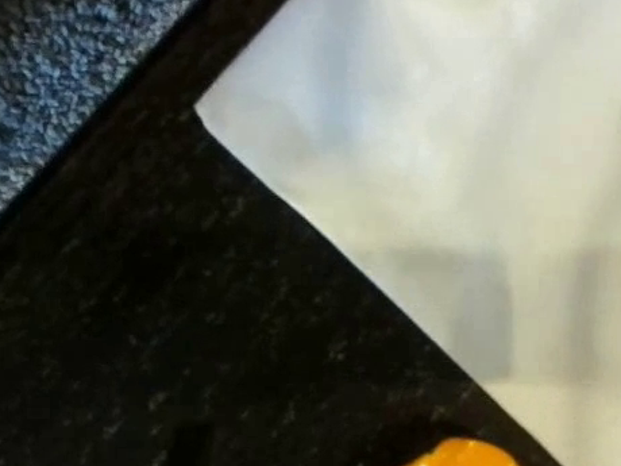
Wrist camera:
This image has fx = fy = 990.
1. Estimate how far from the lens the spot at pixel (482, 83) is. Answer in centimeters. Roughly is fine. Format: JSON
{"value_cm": 21}
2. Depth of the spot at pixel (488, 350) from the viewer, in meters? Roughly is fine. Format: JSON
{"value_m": 0.21}
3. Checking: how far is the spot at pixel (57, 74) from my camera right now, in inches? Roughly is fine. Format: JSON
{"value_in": 23}
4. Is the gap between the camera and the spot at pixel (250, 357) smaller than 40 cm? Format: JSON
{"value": true}
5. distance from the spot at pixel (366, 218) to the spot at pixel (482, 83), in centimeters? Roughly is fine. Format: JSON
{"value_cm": 4}
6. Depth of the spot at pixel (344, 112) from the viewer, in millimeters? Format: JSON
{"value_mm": 206}
